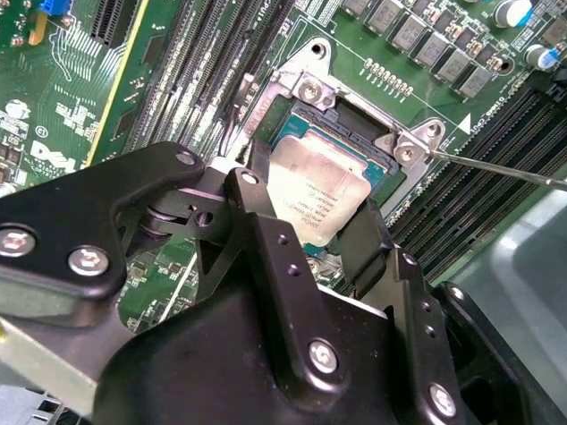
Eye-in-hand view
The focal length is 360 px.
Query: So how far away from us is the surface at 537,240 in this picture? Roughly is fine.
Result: That's 16 cm.
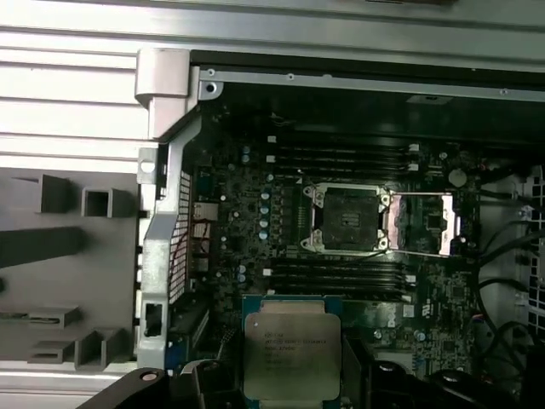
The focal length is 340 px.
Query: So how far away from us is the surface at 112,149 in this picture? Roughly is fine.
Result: That's 37 cm.
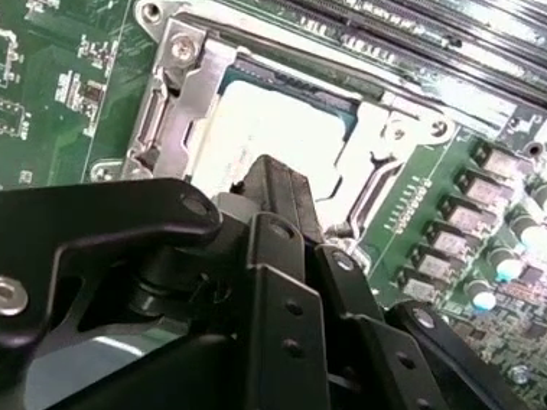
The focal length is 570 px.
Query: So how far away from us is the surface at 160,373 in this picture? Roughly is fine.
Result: That's 8 cm.
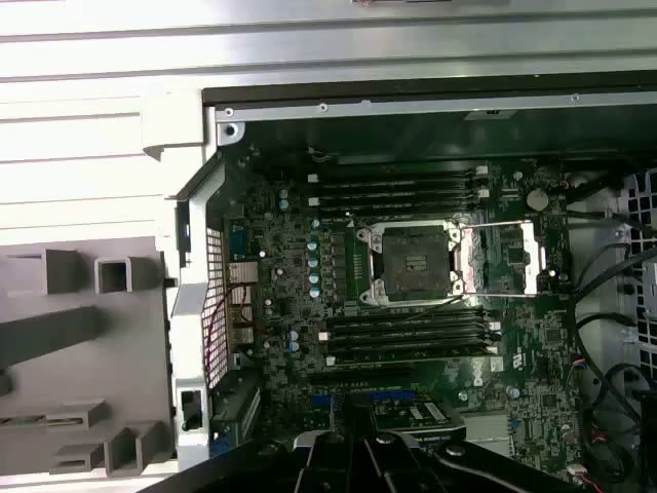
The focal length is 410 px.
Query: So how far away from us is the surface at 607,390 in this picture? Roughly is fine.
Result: That's 36 cm.
